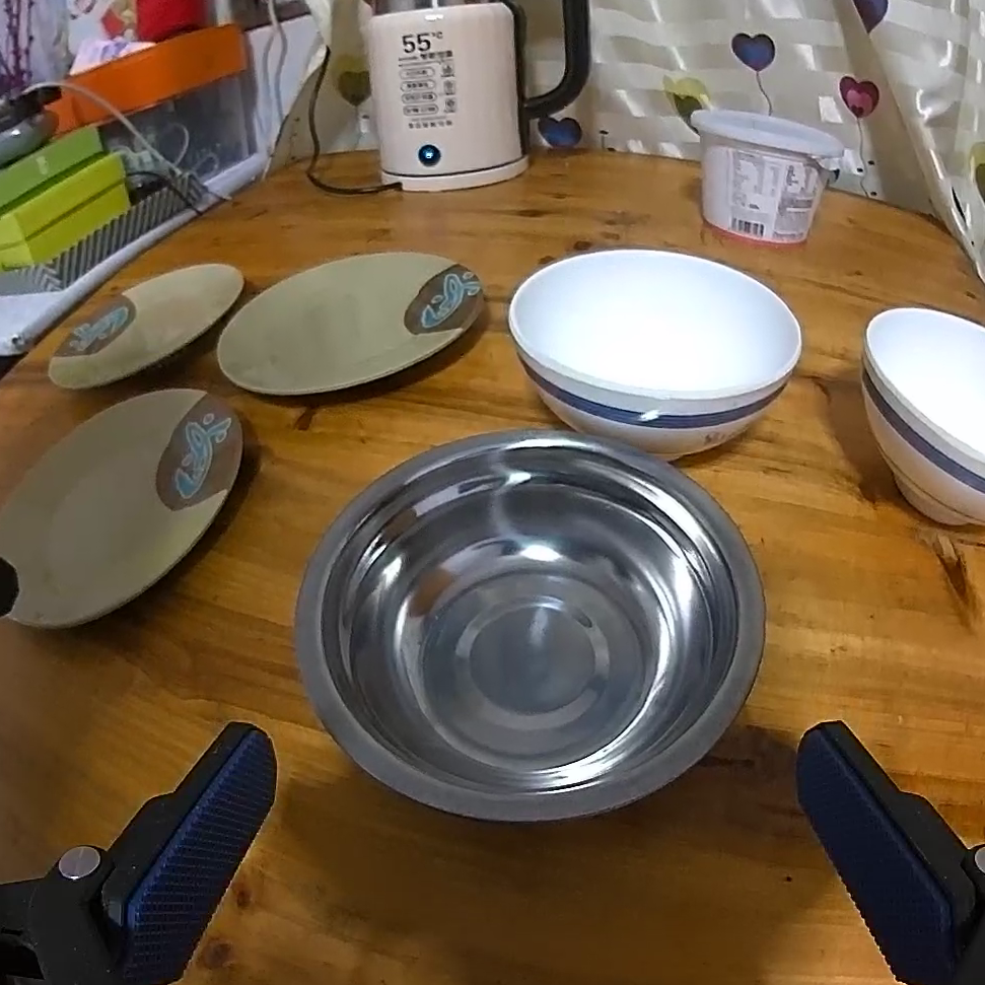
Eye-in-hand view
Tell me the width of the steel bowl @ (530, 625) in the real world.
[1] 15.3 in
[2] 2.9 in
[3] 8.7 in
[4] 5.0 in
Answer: 4
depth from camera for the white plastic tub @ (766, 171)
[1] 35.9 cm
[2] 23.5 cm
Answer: 1
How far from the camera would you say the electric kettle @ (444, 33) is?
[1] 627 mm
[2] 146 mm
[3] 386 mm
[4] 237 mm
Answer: 3
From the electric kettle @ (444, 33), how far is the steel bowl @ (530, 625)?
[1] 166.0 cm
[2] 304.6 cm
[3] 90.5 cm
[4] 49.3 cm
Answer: 4
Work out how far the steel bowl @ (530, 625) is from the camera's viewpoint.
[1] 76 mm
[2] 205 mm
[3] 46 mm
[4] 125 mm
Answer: 2
